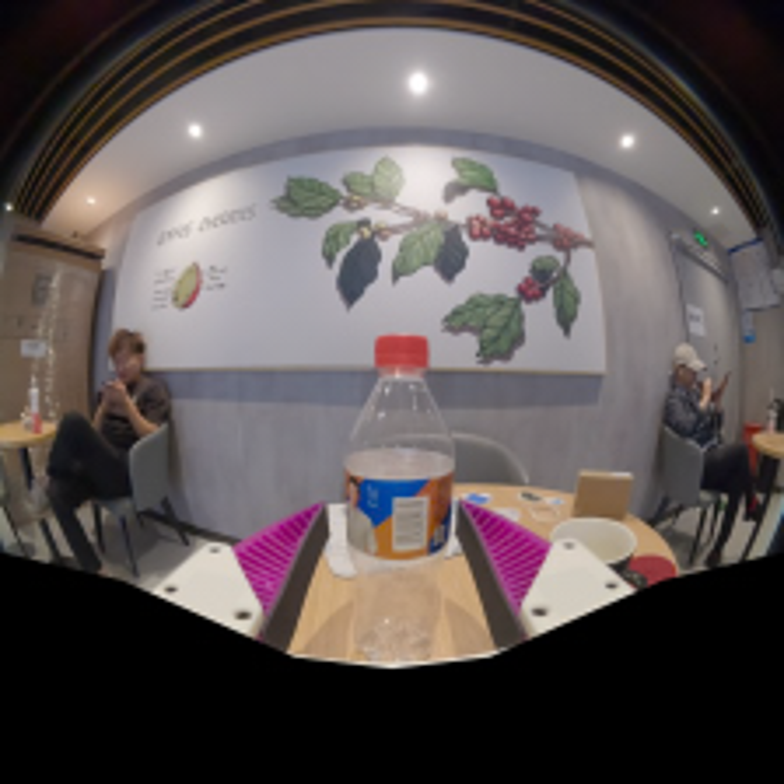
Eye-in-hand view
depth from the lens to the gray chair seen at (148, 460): 1047 millimetres
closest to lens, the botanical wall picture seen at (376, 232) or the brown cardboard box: the brown cardboard box
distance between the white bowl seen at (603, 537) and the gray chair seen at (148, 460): 1580 millimetres
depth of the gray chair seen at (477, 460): 1137 millimetres
